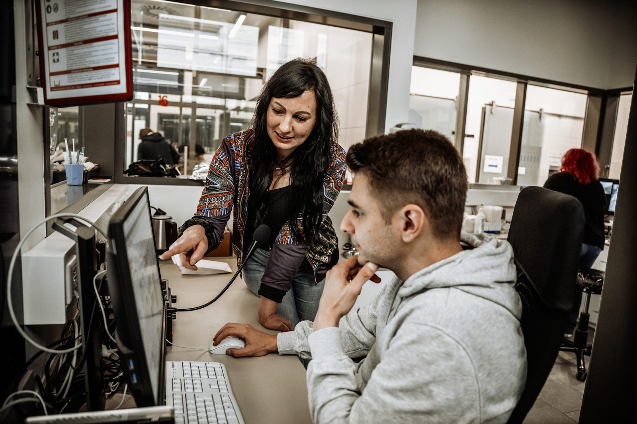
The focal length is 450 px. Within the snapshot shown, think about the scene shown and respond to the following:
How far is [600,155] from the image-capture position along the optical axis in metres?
4.97

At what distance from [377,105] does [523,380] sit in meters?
2.82

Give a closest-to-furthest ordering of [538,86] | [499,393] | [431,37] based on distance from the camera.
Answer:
[499,393]
[431,37]
[538,86]

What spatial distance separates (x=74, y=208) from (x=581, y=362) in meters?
3.08

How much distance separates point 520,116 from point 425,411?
448cm

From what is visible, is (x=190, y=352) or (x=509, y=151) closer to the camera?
(x=190, y=352)

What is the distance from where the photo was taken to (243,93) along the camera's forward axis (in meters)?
6.14

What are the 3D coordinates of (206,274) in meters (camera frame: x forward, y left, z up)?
(1.80, 0.45, -0.25)

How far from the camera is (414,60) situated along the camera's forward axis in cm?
387

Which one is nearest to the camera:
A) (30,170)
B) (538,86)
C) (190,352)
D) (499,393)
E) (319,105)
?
(499,393)

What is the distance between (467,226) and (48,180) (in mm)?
3410

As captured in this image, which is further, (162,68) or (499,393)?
(162,68)

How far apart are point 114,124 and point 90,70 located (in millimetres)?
2116

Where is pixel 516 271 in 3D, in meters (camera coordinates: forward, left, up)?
(0.88, -0.39, -0.12)

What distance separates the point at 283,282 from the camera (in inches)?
54.1

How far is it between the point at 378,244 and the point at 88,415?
0.54 m

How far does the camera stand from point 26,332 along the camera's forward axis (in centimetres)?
89

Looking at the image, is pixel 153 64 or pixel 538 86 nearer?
pixel 538 86

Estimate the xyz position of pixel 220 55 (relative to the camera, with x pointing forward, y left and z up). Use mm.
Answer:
(5625, 1227, 1972)

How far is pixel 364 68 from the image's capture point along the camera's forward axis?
13.4ft

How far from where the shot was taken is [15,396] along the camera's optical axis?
2.63ft

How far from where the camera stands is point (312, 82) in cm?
146

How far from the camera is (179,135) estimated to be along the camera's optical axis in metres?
6.24
